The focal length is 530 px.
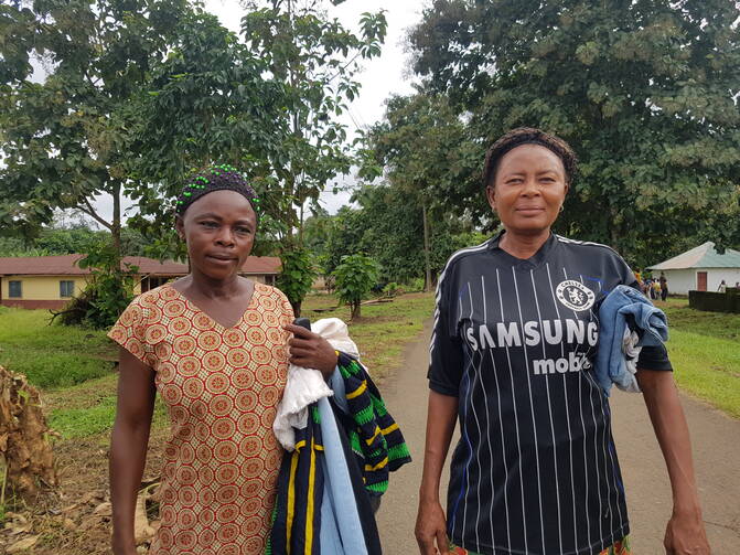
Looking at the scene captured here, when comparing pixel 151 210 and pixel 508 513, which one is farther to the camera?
pixel 151 210

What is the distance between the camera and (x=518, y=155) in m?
1.57

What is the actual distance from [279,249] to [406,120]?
2145 cm

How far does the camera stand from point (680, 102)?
10172 millimetres

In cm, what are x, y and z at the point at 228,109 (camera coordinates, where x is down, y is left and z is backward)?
(-207, 175, -650)

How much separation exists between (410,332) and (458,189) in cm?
366

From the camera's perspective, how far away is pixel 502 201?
5.24 feet

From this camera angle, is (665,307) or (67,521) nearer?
(67,521)

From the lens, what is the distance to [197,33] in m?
6.36

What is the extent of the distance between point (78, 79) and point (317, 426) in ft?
30.5

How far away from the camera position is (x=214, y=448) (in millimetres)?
1441

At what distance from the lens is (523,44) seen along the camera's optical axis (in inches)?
483

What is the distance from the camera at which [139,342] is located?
142cm

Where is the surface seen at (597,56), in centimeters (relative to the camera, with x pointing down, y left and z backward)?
(-443, -456, -1055)

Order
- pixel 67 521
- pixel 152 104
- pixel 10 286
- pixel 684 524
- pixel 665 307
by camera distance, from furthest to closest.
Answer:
1. pixel 10 286
2. pixel 665 307
3. pixel 152 104
4. pixel 67 521
5. pixel 684 524

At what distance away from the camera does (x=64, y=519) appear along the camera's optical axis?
3.16 m

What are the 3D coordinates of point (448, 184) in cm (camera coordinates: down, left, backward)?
(-220, -186, -1247)

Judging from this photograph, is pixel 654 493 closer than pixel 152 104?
Yes

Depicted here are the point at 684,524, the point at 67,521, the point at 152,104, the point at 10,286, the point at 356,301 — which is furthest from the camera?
the point at 10,286

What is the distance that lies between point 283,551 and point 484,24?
1328cm

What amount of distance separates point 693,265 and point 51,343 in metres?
32.7

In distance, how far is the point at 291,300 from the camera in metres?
9.53

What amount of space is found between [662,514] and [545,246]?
2.56 metres
